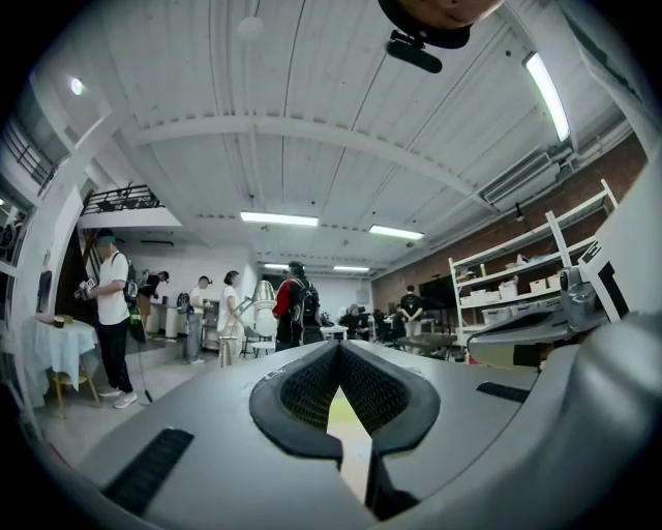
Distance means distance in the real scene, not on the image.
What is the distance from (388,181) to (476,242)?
259.0cm

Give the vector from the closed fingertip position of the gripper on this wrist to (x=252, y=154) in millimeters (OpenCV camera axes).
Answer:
(-938, -1279, 1312)

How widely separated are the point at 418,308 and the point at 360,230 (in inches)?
85.12

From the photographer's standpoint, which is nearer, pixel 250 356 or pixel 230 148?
pixel 230 148

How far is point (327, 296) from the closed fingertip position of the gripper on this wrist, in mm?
5244

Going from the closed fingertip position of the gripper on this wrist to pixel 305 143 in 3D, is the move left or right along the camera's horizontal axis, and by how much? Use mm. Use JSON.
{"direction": "left", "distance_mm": 364}

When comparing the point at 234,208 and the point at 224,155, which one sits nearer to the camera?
the point at 224,155

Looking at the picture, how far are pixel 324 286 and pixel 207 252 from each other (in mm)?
3694

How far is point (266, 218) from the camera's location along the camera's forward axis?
2.258 m

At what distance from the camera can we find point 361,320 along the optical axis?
3.343 metres

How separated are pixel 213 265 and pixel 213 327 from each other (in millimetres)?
1542

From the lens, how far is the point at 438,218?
9.432 feet

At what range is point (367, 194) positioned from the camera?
2420 millimetres

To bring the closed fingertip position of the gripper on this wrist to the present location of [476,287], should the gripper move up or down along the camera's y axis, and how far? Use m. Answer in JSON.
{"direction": "down", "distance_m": 0.424}

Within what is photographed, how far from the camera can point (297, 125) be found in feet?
4.099

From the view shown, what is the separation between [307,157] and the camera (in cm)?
174.6

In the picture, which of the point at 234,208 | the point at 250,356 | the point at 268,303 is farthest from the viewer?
the point at 250,356

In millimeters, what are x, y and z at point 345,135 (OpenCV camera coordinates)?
(105, -1373, 1386)

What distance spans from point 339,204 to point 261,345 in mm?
2490

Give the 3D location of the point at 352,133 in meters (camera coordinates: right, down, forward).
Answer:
(0.175, -1.429, 1.408)

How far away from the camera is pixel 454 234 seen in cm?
338.4

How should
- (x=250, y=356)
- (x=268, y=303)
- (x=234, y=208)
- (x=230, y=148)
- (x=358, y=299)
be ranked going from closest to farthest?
1. (x=268, y=303)
2. (x=230, y=148)
3. (x=234, y=208)
4. (x=250, y=356)
5. (x=358, y=299)

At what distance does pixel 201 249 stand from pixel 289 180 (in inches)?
127.77

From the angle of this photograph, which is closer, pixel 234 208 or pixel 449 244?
pixel 234 208

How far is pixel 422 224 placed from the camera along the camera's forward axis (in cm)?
324.5

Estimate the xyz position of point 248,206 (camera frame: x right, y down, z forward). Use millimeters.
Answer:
(-1577, -1043, 2526)

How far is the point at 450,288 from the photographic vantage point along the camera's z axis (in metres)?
3.126
